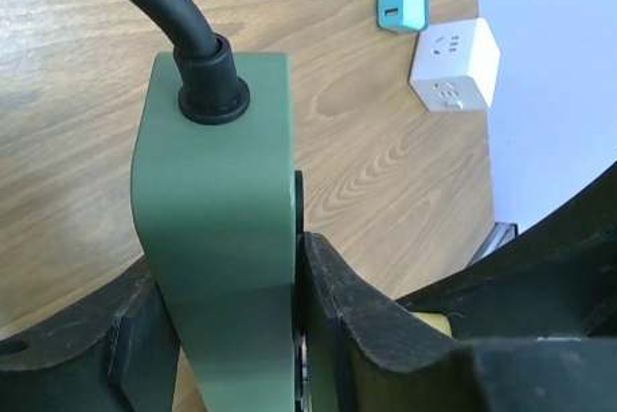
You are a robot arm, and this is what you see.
**If an object sitting exactly at the photo's centre swapped places with the white plug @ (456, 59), which way would the white plug move, right or left?
A: right
B: left**
B

**Were the photo reflected across its vertical midline, where would the white plug end up, left or right?
A: left
B: right**
A

